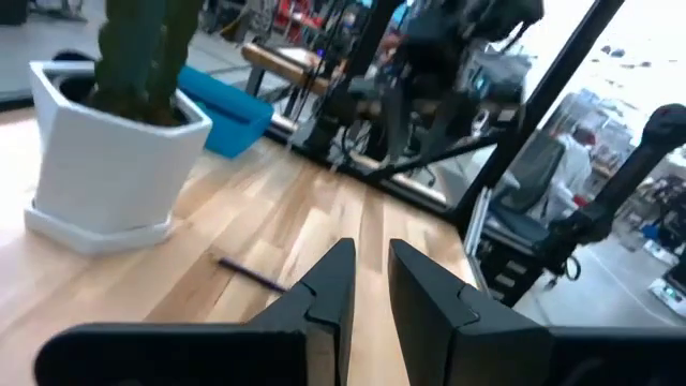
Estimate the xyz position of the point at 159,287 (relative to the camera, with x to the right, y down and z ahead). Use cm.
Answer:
(-17.6, 8.6, 32.5)

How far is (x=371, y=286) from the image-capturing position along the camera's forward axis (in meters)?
0.471

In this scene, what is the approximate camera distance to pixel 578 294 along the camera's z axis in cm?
325.0

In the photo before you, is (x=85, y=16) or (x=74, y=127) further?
(x=85, y=16)

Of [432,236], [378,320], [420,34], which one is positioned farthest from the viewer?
[432,236]

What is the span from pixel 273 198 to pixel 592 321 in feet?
11.000

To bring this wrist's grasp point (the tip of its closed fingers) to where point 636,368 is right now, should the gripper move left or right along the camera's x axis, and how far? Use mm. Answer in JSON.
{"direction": "right", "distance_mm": 22}

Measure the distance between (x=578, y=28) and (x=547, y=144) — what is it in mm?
2257

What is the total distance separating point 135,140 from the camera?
0.282 metres

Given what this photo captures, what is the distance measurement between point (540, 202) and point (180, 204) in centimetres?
285.4

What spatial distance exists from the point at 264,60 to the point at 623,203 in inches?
61.83

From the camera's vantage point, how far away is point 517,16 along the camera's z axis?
37.3 cm

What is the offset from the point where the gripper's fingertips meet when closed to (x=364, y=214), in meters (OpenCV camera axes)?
(0.027, 0.016, 0.545)

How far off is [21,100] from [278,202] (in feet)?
1.217

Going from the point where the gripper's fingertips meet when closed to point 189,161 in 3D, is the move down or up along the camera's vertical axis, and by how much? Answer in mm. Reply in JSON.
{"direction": "up", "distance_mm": 54}

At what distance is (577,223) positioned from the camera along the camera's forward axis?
773 millimetres

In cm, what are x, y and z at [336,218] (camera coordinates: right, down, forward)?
(-1.6, 3.7, 59.4)

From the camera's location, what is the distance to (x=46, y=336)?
250 mm

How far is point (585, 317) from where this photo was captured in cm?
288.8

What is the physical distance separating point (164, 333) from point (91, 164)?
31.8 cm

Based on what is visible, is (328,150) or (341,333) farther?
(328,150)

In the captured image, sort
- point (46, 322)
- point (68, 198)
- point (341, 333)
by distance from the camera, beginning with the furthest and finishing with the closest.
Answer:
point (68, 198), point (46, 322), point (341, 333)

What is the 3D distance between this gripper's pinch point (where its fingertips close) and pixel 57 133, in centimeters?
28.9

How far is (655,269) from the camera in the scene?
4.174 m

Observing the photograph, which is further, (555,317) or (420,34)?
(555,317)

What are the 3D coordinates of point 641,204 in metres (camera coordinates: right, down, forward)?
(3.730, 0.101, 4.323)

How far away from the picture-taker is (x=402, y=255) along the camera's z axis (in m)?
0.093
